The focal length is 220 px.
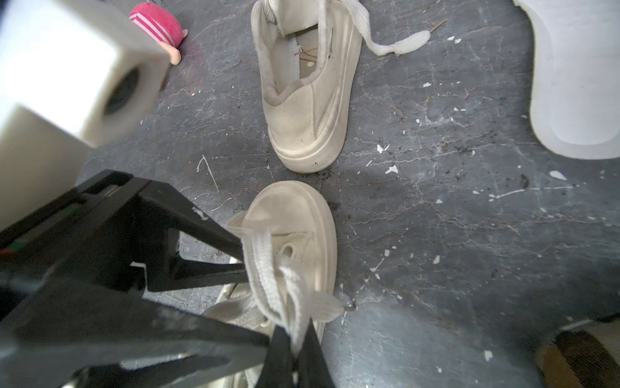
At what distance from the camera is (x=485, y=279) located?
6.27 inches

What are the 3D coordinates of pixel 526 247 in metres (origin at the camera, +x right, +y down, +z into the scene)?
(0.164, 0.035, 0.156)

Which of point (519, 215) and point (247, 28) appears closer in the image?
point (519, 215)

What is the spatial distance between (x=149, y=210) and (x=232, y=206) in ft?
0.507

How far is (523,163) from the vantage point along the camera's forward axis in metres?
0.170

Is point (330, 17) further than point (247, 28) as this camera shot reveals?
No

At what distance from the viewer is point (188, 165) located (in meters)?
0.321

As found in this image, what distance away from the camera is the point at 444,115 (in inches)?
7.99

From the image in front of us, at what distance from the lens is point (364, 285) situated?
0.618ft

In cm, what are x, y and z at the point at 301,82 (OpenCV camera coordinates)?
(0.2, -8.2, 17.1)

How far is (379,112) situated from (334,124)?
61mm

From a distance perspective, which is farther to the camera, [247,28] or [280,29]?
[247,28]

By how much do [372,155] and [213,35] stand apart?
37.2 cm

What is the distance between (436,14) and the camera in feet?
0.775

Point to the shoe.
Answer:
(292, 208)

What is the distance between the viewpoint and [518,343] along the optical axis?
0.144 metres

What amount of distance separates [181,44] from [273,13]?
33.2 centimetres

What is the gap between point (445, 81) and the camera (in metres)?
0.212
